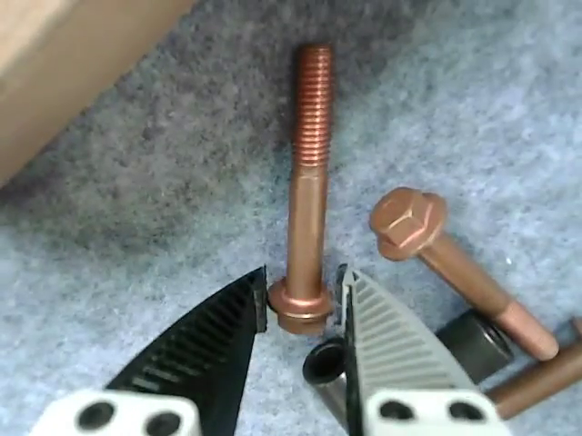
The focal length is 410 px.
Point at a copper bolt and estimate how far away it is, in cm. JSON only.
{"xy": [310, 182], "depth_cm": 10.0}
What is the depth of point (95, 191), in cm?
11.2
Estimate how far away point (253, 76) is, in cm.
9.9
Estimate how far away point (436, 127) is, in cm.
10.3
